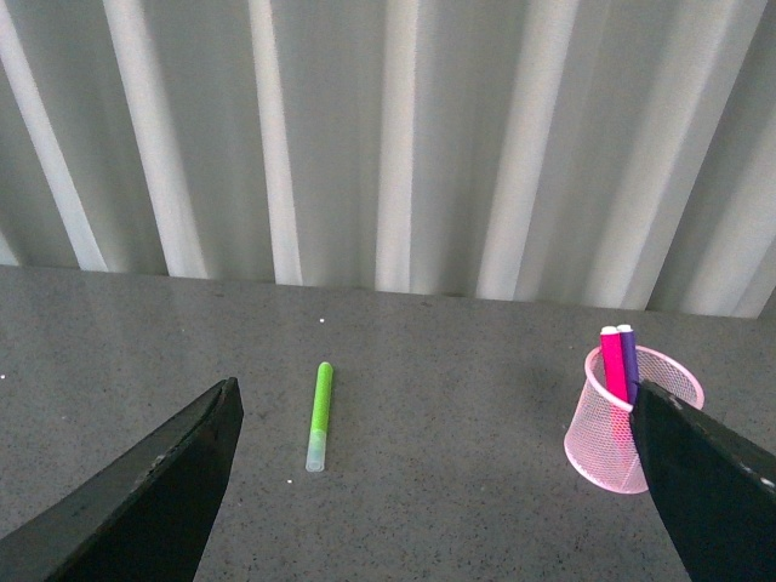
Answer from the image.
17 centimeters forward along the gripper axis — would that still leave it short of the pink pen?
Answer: yes
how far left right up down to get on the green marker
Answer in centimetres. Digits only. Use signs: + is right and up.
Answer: [-7.4, -25.7]
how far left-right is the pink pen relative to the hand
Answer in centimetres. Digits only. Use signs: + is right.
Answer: +17.1
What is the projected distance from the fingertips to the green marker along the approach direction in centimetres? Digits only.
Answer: 26.5
